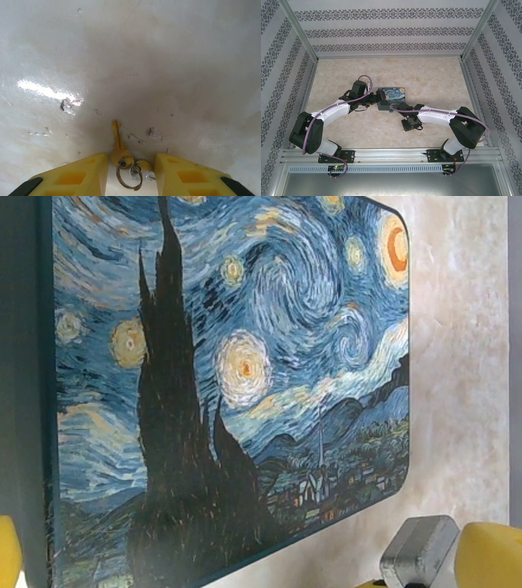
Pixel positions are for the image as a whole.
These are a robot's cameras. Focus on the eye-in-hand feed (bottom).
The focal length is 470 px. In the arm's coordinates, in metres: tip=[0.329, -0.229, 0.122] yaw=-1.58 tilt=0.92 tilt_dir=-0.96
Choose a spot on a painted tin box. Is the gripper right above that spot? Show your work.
Painted tin box: at (217, 357)
Going straight down, the gripper lands at: (138, 511)
Gap right in the image ≈ 0.025 m
Gap up in the image ≈ 0.040 m
Image right, in the arm's axes = (cos(yaw), sin(yaw)) = (cos(-1.58), sin(-1.58)) = (-0.009, -1.000)
Image up, in the arm's axes = (-sin(yaw), cos(yaw)) = (1.000, -0.009)
Move = gap right * image right + gap up * image up = 0.025 * (-0.009, -1.000) + 0.040 * (1.000, -0.009) = (0.040, -0.025) m
Target = tip + move = (0.329, -0.229) + (0.040, -0.025) = (0.369, -0.254) m
Distance to move = sqrt(0.040^2 + (-0.025)^2) = 0.047 m
Lined up (within 0.02 m)? 0.047 >= 0.02, so no
